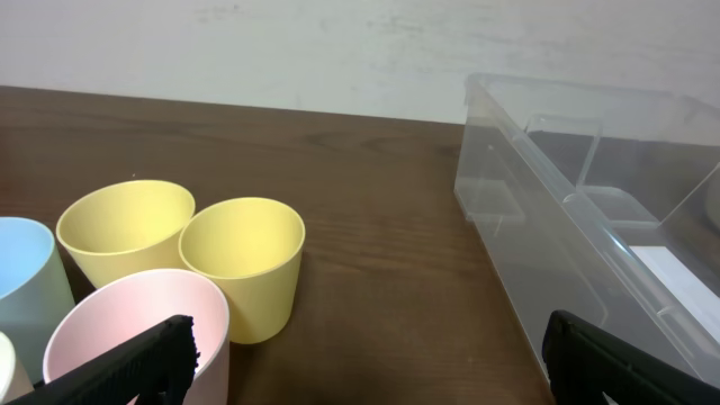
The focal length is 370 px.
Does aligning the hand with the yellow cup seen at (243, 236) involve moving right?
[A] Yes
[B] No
B
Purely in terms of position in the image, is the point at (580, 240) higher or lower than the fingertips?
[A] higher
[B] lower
A
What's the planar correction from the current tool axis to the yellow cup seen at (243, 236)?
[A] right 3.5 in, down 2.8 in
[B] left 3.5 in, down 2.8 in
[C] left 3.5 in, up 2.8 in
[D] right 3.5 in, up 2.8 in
B
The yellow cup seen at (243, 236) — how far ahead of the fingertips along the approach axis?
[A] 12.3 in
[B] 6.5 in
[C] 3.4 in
B
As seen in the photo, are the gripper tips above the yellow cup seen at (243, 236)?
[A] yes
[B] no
B
